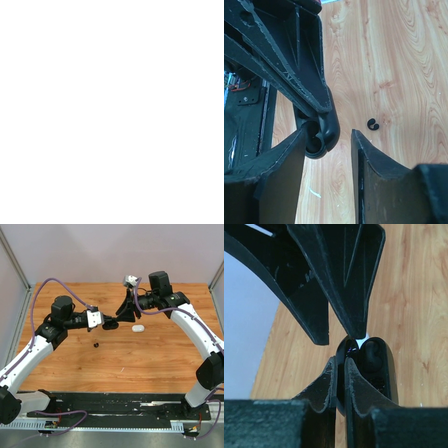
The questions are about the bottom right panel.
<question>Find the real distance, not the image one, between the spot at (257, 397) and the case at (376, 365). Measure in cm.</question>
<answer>The segment joining the spot at (257, 397) and the case at (376, 365) has a length of 55.2 cm.</answer>
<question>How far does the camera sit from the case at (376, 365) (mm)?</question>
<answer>Relative to the camera, the case at (376, 365) sits at a depth of 148 mm.</answer>
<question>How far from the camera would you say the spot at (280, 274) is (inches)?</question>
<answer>Along the camera's viewing axis, the spot at (280, 274) is 5.9 in out.</answer>
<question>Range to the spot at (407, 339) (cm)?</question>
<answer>From the lens, the spot at (407, 339) is about 44.2 cm away.</answer>
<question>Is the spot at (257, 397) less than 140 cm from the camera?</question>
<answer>yes</answer>
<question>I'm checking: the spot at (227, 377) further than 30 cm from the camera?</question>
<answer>yes</answer>
